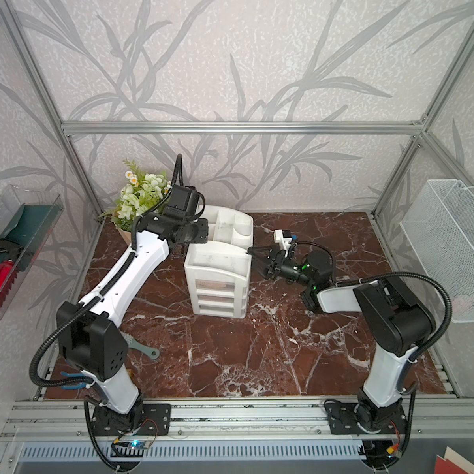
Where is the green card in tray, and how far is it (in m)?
(32, 222), 0.777 m
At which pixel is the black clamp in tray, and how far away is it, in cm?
(12, 249), 66.6 cm
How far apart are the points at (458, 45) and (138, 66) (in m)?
0.891
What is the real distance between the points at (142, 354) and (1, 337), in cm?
35.9
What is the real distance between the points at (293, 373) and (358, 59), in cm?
91.5
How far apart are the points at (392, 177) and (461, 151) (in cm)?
27.7
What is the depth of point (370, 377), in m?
0.640
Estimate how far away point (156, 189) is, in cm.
84.3
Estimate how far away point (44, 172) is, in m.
0.909
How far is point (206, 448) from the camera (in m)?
0.717
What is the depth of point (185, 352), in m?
0.867
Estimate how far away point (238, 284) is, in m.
0.775
